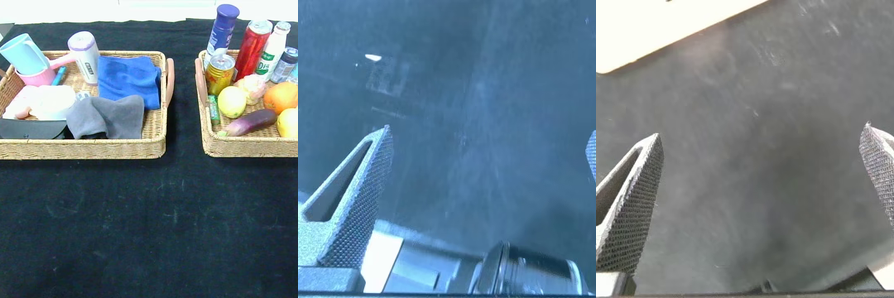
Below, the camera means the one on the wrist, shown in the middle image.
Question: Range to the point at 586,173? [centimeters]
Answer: approximately 28.4 centimeters

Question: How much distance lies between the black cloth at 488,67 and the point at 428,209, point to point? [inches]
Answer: approximately 7.3 inches

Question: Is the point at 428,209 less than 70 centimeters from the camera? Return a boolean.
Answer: true

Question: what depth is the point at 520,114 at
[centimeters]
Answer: approximately 30.9 centimeters

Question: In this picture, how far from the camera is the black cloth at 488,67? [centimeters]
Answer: approximately 32.4 centimeters

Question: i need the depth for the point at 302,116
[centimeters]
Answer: approximately 37.4 centimeters

